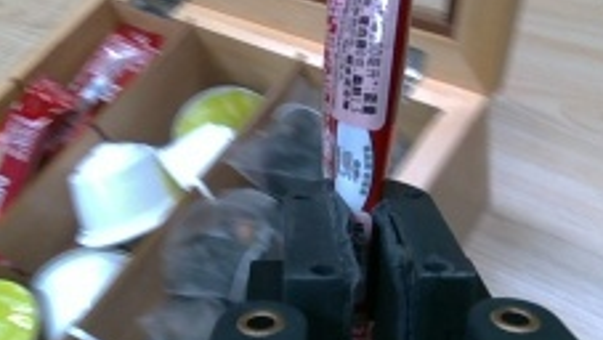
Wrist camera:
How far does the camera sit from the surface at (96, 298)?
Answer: Maybe 20.4 centimeters.
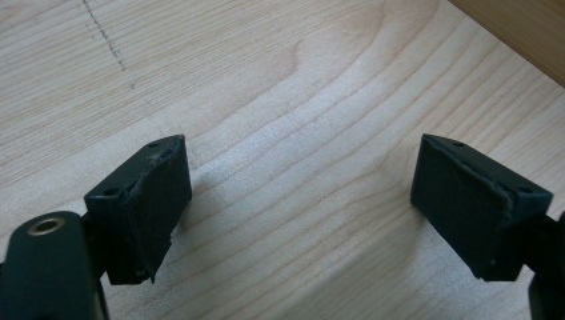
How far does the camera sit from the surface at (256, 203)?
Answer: Maybe 9.8 centimeters.
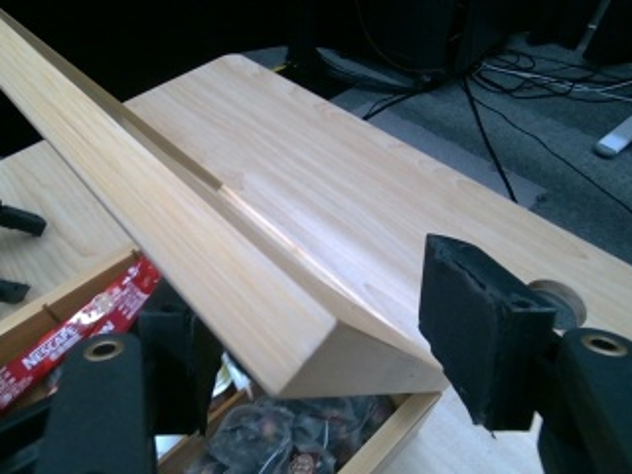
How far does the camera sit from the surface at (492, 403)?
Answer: Maybe 7.5 centimeters.
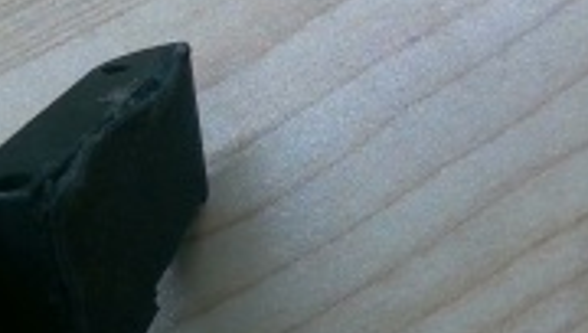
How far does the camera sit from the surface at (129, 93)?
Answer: Maybe 8.0 centimeters.
